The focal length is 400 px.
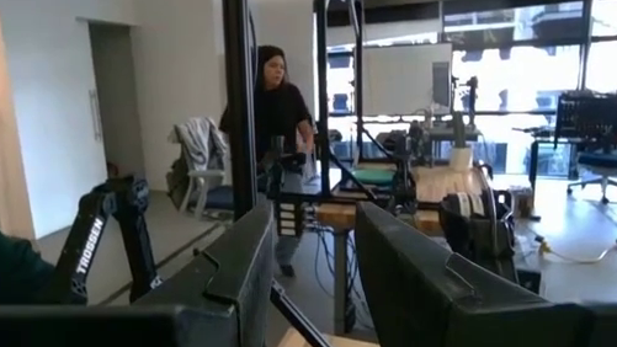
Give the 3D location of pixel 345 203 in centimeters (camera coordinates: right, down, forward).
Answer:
(17.8, 14.6, 199.6)

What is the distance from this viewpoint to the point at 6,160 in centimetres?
335.2

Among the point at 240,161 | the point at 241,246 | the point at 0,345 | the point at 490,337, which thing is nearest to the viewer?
the point at 0,345

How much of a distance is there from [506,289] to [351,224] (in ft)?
6.092

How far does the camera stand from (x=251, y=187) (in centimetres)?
70.6

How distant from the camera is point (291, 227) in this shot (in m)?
2.112

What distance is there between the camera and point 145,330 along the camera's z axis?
34 mm

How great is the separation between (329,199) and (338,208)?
78 millimetres

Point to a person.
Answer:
[276, 110]

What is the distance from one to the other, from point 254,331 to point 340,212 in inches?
73.58

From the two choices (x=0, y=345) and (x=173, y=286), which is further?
(x=173, y=286)

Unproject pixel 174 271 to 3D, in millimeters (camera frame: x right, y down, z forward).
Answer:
(-1030, 748, 3039)

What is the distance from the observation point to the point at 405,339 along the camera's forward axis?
0.258 ft

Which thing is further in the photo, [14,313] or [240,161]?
[240,161]

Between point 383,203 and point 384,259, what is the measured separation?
186.9cm

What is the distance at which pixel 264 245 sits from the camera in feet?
0.267

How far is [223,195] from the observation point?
9.546ft

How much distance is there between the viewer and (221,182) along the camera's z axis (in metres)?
2.990
